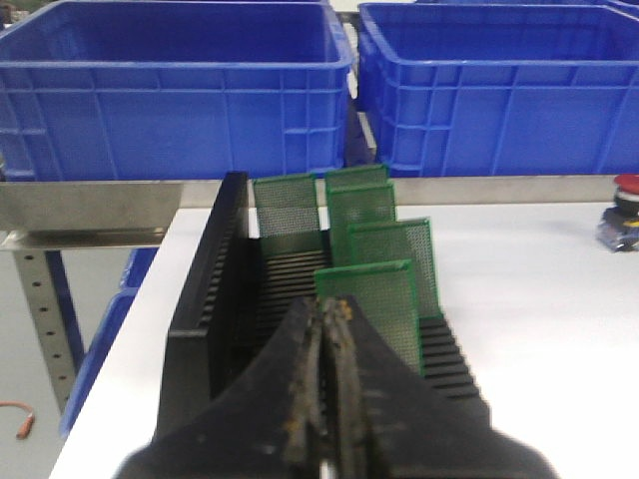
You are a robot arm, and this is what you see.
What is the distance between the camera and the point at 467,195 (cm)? 63.1
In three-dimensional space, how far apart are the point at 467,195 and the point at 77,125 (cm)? 47.5
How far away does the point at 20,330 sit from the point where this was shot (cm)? 153.4
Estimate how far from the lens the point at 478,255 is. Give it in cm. 51.6
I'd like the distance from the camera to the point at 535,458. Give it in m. 0.056
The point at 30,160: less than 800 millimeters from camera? yep
